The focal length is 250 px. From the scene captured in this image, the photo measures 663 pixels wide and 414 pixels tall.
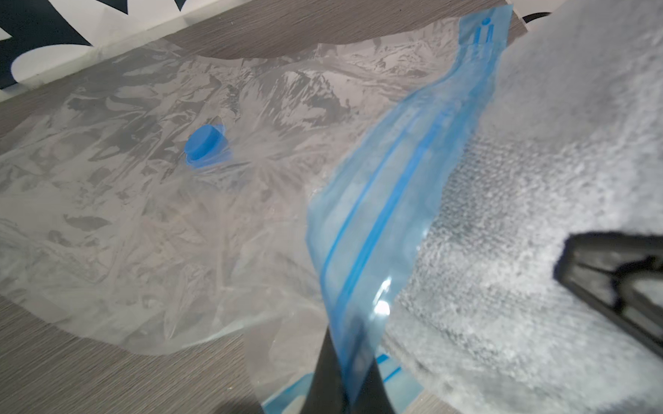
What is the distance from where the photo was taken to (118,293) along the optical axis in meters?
0.285

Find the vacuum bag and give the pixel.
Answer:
[151, 209]

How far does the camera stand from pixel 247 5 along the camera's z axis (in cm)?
36.8

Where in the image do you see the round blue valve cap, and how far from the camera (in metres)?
(203, 146), 0.314 metres

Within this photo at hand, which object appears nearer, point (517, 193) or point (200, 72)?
point (517, 193)

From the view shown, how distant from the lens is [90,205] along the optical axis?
301mm

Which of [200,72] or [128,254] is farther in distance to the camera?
[200,72]

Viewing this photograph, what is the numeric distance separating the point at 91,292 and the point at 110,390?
0.318 feet

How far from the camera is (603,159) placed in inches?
2.36

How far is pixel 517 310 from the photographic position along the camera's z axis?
8.0cm

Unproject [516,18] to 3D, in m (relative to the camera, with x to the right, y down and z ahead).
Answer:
(0.327, -0.311, 0.411)

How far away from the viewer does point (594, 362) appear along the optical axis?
7.4 centimetres

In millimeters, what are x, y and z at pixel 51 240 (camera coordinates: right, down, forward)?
(-305, 34, 288)

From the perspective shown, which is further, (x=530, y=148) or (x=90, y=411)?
(x=90, y=411)

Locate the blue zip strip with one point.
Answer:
(386, 211)

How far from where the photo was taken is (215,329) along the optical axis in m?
0.291

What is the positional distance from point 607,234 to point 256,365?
0.320 m

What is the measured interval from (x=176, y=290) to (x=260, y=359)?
4.62 inches

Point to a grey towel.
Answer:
(558, 132)

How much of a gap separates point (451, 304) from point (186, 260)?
29.1cm

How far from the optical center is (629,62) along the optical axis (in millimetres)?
59
